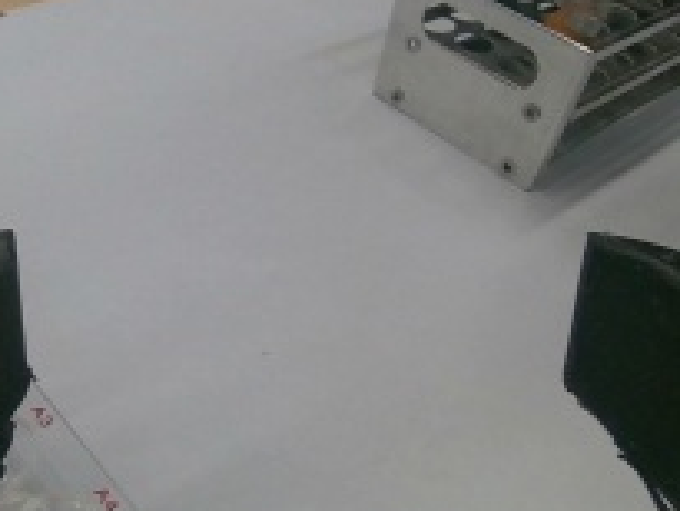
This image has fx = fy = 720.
Which one is deeper in the image, pixel <77, 300> or pixel <578, 117>?
A. pixel <578, 117>
B. pixel <77, 300>

A

Find the depth of pixel <101, 290>.
A. 26 centimetres
B. 16 centimetres

A

i need the depth for pixel <147, 436>
A. 22 centimetres
B. 111 centimetres
C. 38 centimetres
D. 65 centimetres

A

Depth reading at pixel <134, 369>?
A. 9 centimetres
B. 39 centimetres
C. 24 centimetres
D. 15 centimetres

C

